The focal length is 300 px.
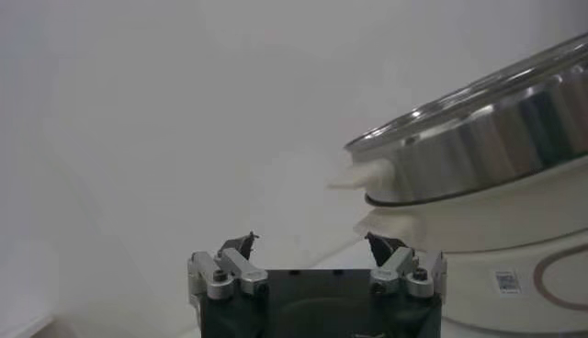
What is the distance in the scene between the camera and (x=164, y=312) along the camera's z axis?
2.022 feet

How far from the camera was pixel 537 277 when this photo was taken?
228mm

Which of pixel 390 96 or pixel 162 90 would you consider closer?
pixel 162 90

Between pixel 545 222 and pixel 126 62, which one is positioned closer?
pixel 545 222

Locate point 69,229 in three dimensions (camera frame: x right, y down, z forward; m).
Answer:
(-0.433, 0.113, 0.572)

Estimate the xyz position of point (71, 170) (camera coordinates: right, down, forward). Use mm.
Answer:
(-423, 0, 564)

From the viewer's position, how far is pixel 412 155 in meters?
0.26

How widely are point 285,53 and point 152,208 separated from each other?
1.343 feet

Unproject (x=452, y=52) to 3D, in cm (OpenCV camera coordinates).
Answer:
(35.9, -26.8, 68.5)

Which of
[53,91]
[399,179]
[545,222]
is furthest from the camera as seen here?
[53,91]

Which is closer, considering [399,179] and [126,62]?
[399,179]

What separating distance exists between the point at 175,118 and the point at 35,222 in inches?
12.72

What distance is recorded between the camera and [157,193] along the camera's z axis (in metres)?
0.60

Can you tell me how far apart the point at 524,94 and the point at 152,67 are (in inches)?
23.03

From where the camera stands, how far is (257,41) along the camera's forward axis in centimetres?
60.9

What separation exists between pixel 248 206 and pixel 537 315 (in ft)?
1.60

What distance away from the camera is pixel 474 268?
0.25 meters

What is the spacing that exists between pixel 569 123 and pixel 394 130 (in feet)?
0.39

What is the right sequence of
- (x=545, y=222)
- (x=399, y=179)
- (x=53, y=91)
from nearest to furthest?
(x=545, y=222) < (x=399, y=179) < (x=53, y=91)

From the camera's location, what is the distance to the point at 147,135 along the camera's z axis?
0.58m

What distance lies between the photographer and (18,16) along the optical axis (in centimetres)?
52.6

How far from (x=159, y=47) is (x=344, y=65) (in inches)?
14.62

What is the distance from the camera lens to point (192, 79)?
1.938 ft
